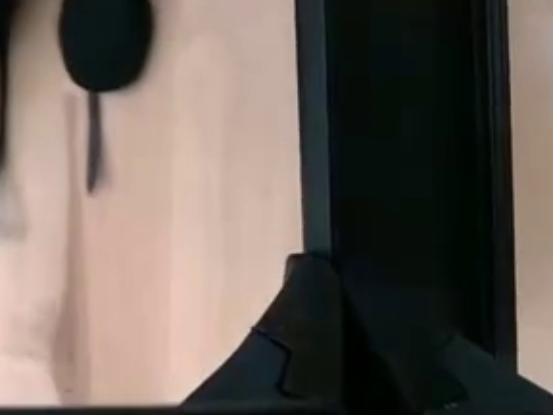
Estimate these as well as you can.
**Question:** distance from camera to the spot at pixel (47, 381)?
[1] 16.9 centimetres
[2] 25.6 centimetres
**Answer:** 2

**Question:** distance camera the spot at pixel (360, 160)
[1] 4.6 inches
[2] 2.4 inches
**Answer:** 1

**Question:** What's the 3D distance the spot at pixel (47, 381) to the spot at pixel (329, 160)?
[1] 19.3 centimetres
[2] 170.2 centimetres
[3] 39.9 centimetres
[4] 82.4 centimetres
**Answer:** 1

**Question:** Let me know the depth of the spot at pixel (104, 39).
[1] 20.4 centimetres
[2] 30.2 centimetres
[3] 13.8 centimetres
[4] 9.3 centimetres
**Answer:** 1

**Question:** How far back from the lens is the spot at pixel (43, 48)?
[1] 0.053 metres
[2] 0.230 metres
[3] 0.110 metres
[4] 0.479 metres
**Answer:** 2

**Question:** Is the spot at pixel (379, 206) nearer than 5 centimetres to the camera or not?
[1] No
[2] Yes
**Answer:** 1

